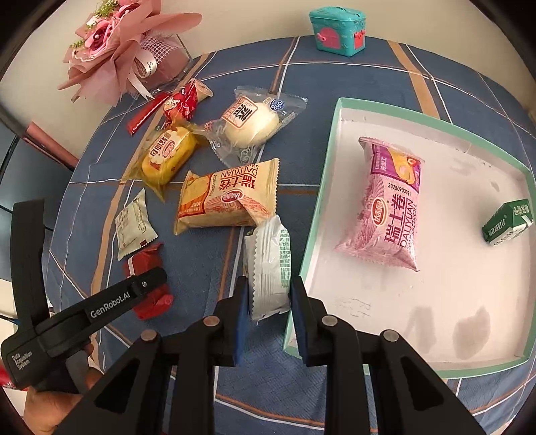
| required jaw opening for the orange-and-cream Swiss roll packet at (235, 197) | 0.049 meters |
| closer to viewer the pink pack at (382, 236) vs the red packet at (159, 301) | The pink pack |
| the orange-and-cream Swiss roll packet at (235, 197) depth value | 0.155 meters |
